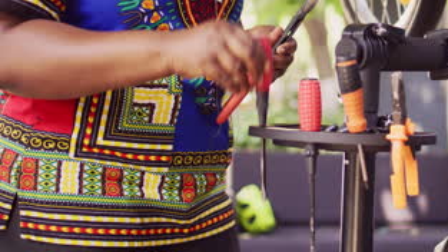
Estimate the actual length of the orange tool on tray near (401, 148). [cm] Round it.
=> 18 cm
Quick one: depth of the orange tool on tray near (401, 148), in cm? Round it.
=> 174 cm
